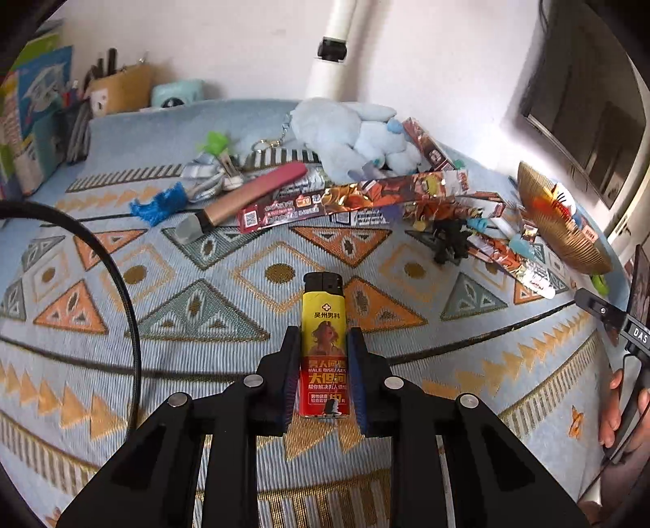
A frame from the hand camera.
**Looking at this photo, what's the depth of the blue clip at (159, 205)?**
The depth is 14.2 centimetres.

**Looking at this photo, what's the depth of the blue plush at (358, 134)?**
The depth is 20.2 centimetres.

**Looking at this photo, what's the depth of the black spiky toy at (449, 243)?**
The depth is 18.6 centimetres.

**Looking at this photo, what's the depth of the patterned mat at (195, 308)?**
The depth is 12.7 centimetres.

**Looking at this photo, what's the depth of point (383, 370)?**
The depth is 8.5 centimetres.

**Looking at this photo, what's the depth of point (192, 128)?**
The depth is 23.0 centimetres.

